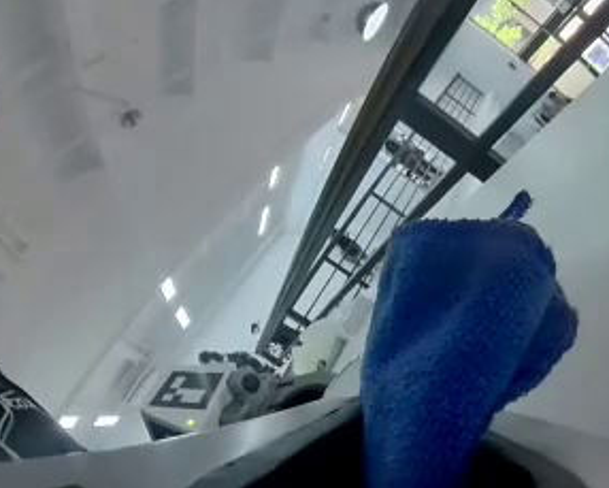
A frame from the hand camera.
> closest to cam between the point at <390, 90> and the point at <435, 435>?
The point at <435, 435>
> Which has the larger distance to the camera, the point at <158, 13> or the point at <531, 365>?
The point at <158, 13>
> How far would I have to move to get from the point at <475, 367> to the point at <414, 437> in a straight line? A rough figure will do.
25 millimeters
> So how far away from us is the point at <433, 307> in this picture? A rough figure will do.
83 millimeters
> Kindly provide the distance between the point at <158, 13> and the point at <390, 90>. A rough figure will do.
3545 millimeters
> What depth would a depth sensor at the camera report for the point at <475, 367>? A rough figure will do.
69 millimeters
